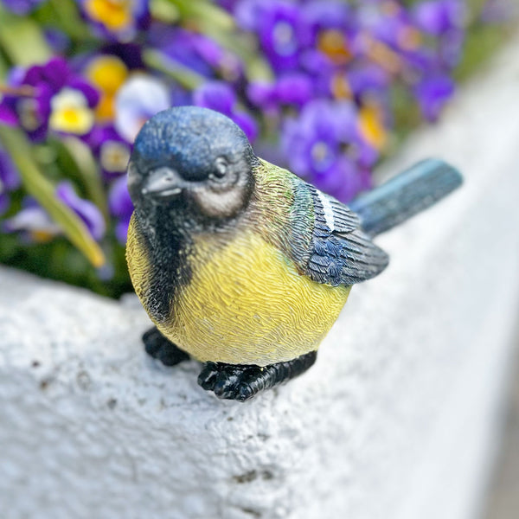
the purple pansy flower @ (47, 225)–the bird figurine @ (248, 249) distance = 146mm
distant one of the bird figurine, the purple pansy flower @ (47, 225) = the purple pansy flower
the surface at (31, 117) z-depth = 398mm
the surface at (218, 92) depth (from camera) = 383mm
